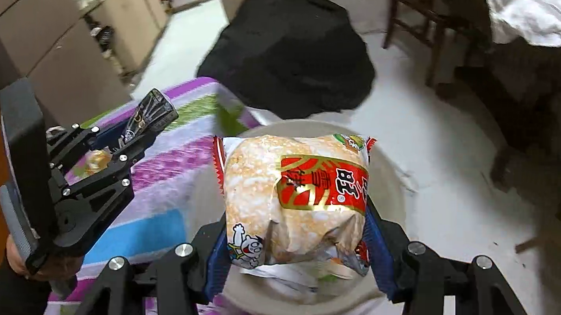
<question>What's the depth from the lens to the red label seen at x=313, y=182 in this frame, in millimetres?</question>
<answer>91 millimetres.</answer>
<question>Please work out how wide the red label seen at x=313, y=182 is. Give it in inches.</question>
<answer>It's about 0.9 inches across.</answer>
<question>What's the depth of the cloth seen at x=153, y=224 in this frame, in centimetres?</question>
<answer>It's about 30.1 centimetres away.</answer>
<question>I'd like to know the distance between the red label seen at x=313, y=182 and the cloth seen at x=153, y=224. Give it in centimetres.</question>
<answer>roughly 32.9 centimetres</answer>
